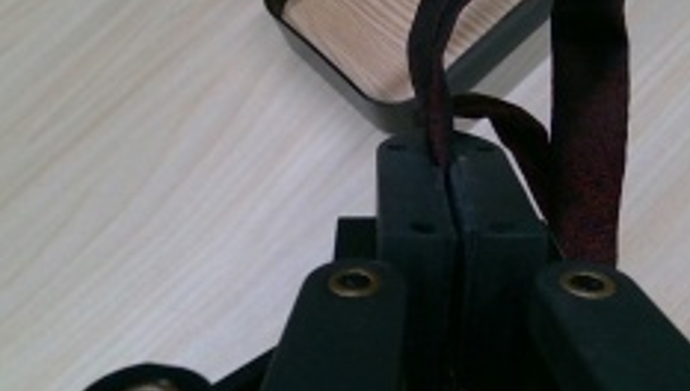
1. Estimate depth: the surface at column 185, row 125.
313 mm
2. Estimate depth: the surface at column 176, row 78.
325 mm
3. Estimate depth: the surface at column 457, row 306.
88 mm
